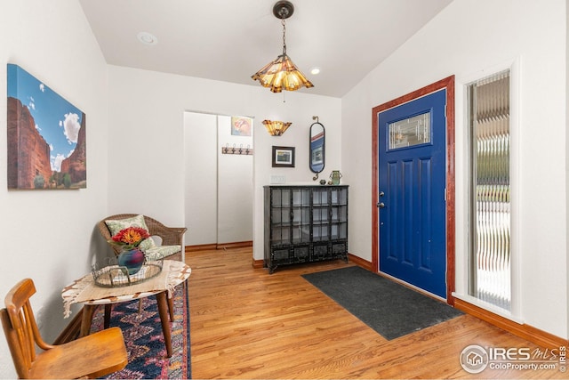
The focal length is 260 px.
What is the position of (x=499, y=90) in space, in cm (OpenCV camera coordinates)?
(190, -88, 229)

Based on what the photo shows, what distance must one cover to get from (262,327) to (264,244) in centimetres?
175

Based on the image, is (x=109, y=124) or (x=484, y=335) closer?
(x=484, y=335)

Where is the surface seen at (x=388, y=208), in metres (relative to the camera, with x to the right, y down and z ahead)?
(1.39, 0.25, 3.48)

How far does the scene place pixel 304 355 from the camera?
6.20ft

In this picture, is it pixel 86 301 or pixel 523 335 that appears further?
pixel 523 335

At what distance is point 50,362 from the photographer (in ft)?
3.98

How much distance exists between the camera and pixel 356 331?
2193 mm

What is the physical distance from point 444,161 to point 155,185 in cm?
351

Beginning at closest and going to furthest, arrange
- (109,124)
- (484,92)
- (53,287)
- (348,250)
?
1. (53,287)
2. (484,92)
3. (109,124)
4. (348,250)

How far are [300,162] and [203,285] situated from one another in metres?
2.30

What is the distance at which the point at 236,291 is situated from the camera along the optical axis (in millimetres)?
3047

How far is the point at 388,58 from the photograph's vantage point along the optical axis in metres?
3.41

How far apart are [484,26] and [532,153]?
1.24 m

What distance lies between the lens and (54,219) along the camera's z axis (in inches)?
72.9

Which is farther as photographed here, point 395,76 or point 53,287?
point 395,76

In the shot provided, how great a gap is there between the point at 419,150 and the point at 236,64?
2.51 metres

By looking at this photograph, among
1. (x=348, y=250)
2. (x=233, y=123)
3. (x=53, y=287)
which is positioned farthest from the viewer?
(x=233, y=123)

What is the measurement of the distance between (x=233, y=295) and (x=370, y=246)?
2.06 meters

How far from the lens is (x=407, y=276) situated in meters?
3.18

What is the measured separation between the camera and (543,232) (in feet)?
6.49

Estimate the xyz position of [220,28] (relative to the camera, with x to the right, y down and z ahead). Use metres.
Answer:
(-0.69, -1.73, 2.78)

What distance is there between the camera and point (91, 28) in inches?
104
